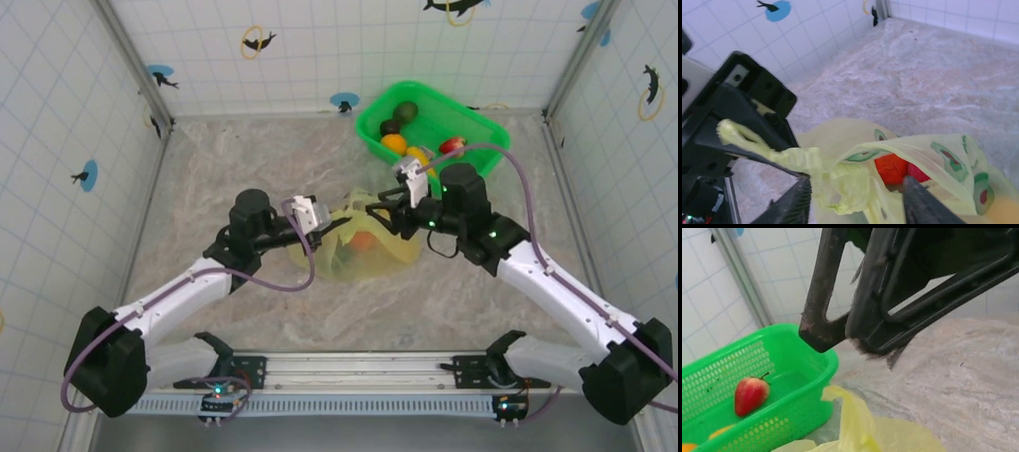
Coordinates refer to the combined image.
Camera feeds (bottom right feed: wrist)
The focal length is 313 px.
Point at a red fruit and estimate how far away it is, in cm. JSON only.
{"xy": [751, 395], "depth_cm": 53.2}
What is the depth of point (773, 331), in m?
0.60
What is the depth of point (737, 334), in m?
0.80
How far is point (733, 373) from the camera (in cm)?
58.9
